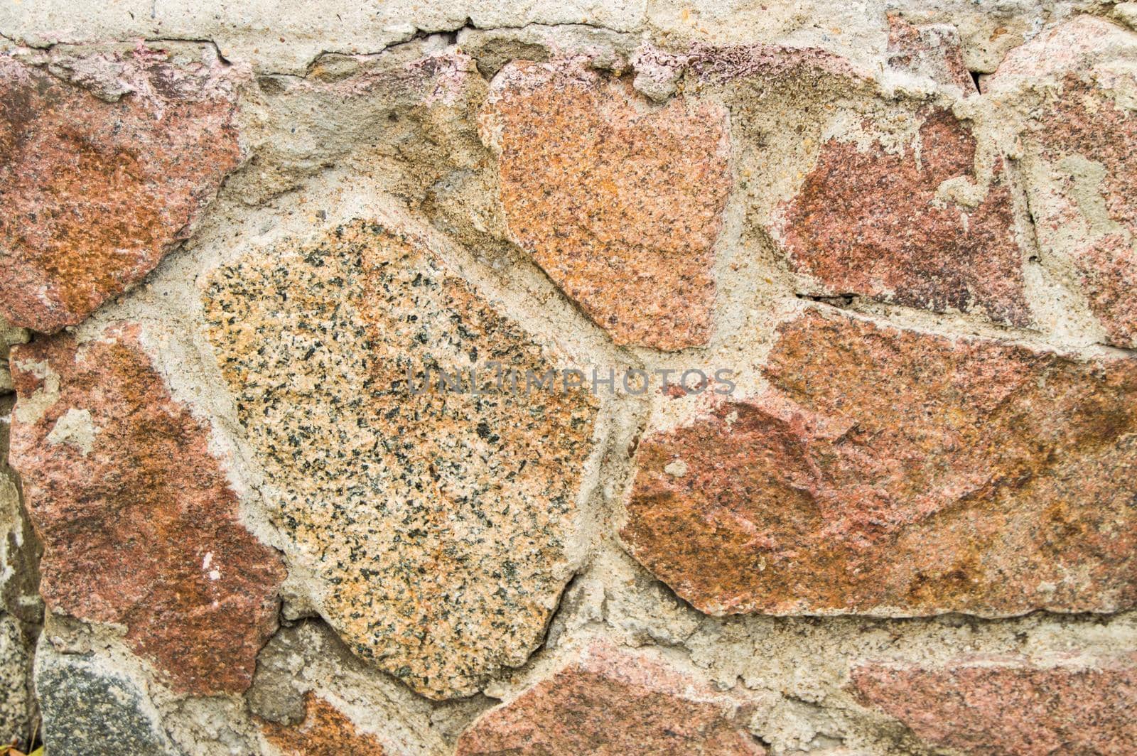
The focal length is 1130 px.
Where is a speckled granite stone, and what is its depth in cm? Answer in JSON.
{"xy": [396, 456], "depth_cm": 65.3}
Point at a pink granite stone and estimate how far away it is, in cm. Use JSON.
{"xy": [138, 513], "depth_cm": 66.7}
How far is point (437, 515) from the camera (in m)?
0.659
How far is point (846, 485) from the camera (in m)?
0.636
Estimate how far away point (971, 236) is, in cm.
62.4
